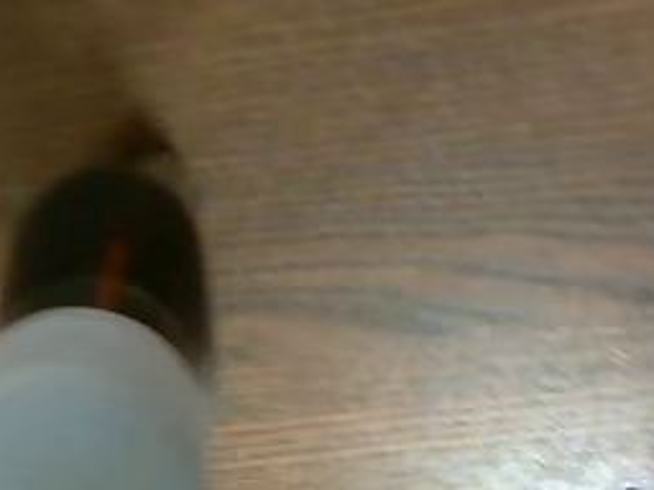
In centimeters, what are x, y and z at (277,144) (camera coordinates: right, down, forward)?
(-1.1, -2.2, 18.3)

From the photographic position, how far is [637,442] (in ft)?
0.69

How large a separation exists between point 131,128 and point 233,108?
0.02 metres

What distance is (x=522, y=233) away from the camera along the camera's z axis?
0.643ft

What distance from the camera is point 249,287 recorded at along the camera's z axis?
0.19 meters

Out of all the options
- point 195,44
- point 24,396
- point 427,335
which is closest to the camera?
point 24,396

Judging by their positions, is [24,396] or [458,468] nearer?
[24,396]

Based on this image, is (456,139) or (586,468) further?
(586,468)

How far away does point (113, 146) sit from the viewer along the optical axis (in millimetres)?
178

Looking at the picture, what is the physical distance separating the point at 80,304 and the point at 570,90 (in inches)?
5.21

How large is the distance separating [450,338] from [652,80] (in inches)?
2.72

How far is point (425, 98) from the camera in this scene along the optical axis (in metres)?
0.19

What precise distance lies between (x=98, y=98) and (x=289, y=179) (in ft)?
0.15

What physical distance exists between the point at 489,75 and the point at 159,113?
0.231ft

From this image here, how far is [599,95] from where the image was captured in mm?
192

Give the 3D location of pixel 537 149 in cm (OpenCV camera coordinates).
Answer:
(4.4, -2.1, 19.2)

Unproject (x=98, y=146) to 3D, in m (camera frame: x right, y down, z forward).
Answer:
(-0.050, -0.022, 0.177)

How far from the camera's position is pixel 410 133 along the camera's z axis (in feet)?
0.61

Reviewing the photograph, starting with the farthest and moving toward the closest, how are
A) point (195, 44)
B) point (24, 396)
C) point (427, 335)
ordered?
1. point (427, 335)
2. point (195, 44)
3. point (24, 396)

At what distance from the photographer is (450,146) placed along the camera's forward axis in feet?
0.62

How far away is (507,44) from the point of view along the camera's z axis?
0.19 metres

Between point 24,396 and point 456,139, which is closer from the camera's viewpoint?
point 24,396

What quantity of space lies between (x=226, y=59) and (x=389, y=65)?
3.5 centimetres
